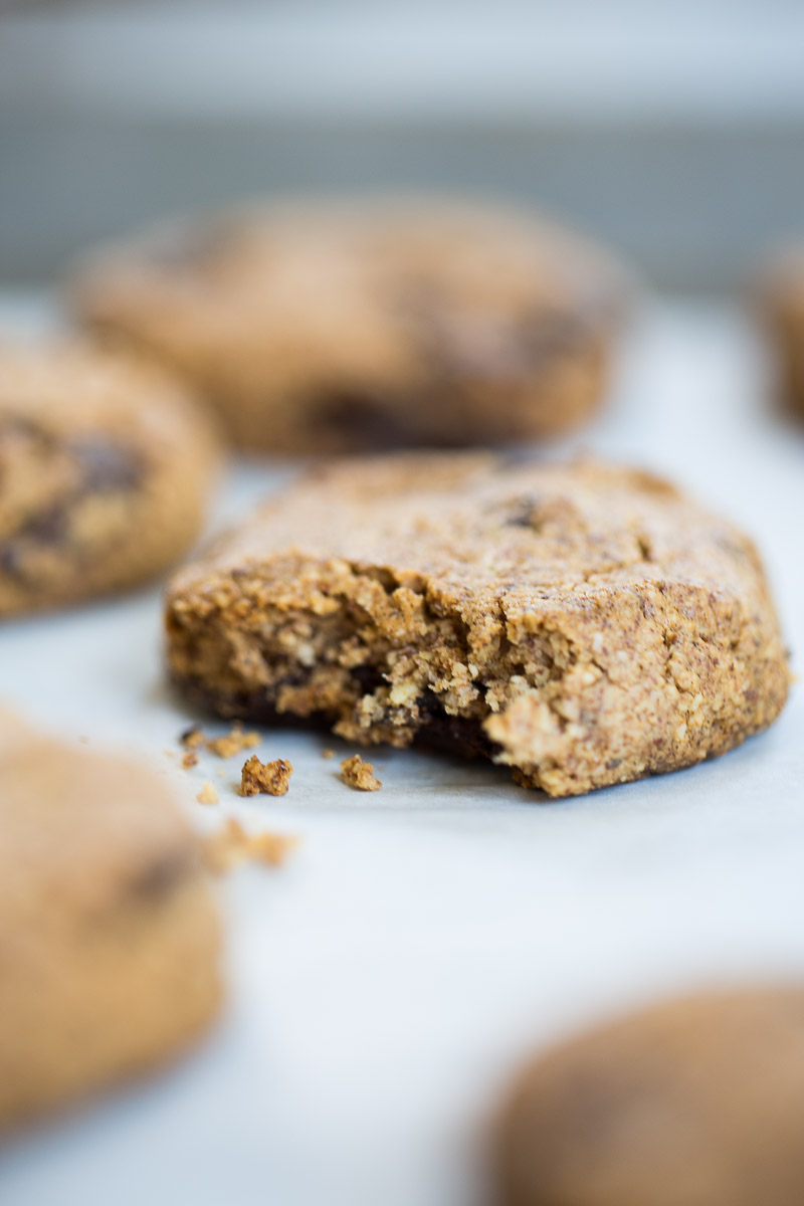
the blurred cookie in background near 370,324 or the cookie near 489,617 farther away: The blurred cookie in background
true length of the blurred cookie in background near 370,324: 8 centimeters
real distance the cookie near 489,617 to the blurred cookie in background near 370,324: 10 centimeters
